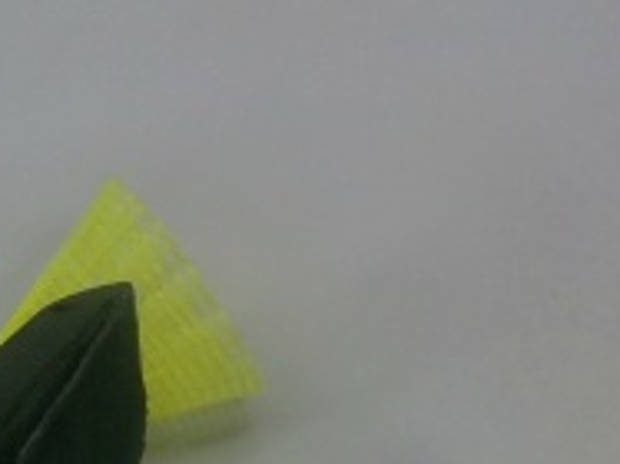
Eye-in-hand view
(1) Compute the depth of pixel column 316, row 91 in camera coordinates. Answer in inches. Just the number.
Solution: 11.5
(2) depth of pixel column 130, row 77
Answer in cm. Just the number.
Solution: 27.5
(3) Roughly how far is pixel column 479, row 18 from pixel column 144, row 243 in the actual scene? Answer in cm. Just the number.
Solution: 24.0
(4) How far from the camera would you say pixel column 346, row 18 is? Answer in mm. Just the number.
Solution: 326
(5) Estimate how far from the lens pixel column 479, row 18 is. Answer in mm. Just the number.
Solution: 348
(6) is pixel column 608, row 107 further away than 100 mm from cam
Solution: yes
